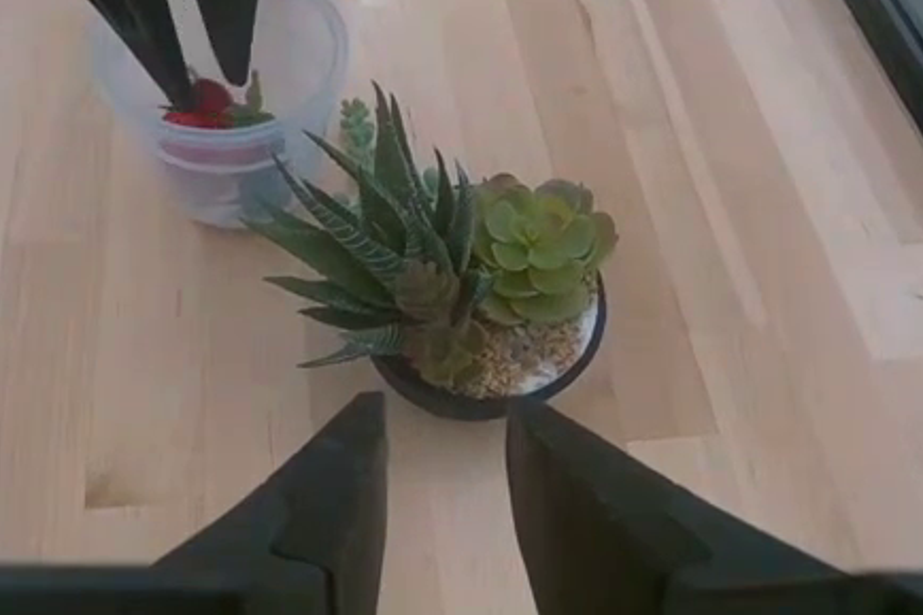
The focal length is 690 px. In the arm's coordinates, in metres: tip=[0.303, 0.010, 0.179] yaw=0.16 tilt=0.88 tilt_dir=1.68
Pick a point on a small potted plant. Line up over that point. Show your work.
Small potted plant: at (456, 292)
Where the gripper would land: (379, 608)
Gap right in the picture ≈ 0.019 m
Gap up in the picture ≈ 0.087 m
Picture right, in the arm's axes = (cos(yaw), sin(yaw)) = (cos(0.16), sin(0.16)) = (0.987, 0.159)
Picture up, in the arm's axes = (-sin(yaw), cos(yaw)) = (-0.159, 0.987)
Move = gap right * picture right + gap up * picture up = 0.019 * (0.987, 0.159) + 0.087 * (-0.159, 0.987) = (0.005, 0.089) m
Goal = tip + move = (0.303, 0.010) + (0.005, 0.089) = (0.308, 0.099) m
Distance to move = sqrt(0.005^2 + 0.089^2) = 0.089 m
Already lined up (within 0.02 m)? 0.089 >= 0.02, so no
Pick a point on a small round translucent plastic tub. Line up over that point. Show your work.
Small round translucent plastic tub: at (224, 184)
Where the gripper would land: (379, 608)
Gap right in the picture ≈ -0.074 m
Gap up in the picture ≈ 0.168 m
Picture right, in the arm's axes = (cos(yaw), sin(yaw)) = (cos(0.16), sin(0.16)) = (0.987, 0.159)
Picture up, in the arm's axes = (-sin(yaw), cos(yaw)) = (-0.159, 0.987)
Move = gap right * picture right + gap up * picture up = -0.074 * (0.987, 0.159) + 0.168 * (-0.159, 0.987) = (-0.100, 0.154) m
Goal = tip + move = (0.303, 0.010) + (-0.100, 0.154) = (0.203, 0.164) m
Distance to move = sqrt((-0.100)^2 + 0.154^2) = 0.184 m
Already lined up (within 0.02 m)? 0.184 >= 0.02, so no
